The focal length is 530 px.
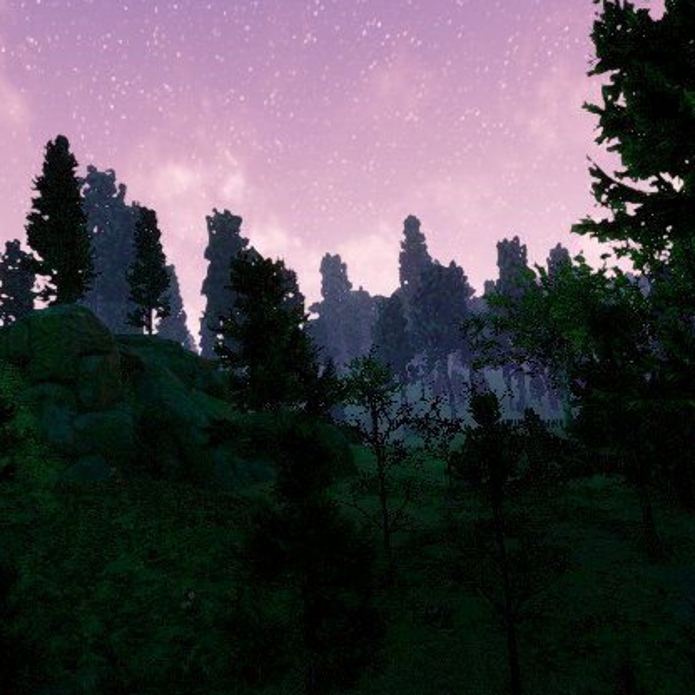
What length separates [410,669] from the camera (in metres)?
13.5

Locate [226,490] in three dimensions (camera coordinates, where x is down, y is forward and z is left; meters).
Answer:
(8.28, 30.59, 7.09)

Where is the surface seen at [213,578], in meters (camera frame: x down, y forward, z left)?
(7.23, 16.47, 4.24)

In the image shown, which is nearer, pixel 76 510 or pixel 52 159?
pixel 76 510

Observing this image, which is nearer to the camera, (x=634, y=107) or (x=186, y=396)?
(x=634, y=107)

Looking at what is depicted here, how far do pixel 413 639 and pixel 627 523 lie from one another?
43.0ft

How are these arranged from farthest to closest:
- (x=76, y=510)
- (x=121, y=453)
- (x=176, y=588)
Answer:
(x=121, y=453)
(x=76, y=510)
(x=176, y=588)

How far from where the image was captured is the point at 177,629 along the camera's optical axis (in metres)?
13.9

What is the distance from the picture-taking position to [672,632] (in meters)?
14.5

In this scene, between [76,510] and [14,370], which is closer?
[76,510]

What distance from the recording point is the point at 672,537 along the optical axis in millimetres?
20607

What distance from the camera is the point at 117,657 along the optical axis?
12.5 meters

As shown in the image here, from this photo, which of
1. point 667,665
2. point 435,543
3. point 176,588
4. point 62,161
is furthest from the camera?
point 62,161

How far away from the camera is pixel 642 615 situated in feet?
50.4

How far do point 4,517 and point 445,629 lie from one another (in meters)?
15.3

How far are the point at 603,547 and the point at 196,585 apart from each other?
14765 mm

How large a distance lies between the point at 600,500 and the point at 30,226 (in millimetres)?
41886

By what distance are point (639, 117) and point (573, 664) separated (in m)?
12.8

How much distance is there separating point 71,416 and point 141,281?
99.6 feet

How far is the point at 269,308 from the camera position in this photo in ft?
70.7

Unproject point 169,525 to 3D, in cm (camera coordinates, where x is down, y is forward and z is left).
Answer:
(667, 1965, 671)

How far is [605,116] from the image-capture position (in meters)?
13.2

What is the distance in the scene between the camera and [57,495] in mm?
21359
